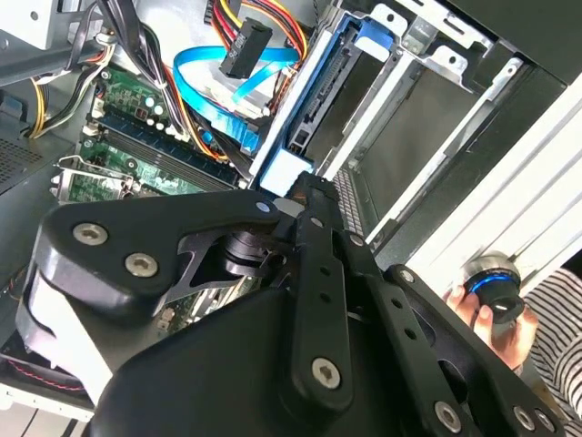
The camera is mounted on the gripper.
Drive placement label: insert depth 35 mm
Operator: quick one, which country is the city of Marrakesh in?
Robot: Marrakesh is in Morocco.
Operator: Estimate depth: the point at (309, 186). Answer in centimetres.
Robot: I'd say 14.8 cm.
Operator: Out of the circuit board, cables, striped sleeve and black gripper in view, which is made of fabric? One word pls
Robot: Sleeve
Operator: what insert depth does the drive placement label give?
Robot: 35 mm
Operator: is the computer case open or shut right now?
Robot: Open, with the insides exposed
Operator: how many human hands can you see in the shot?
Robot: There is one human hand in view.
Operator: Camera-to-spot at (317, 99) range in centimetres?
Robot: 18.6 cm.
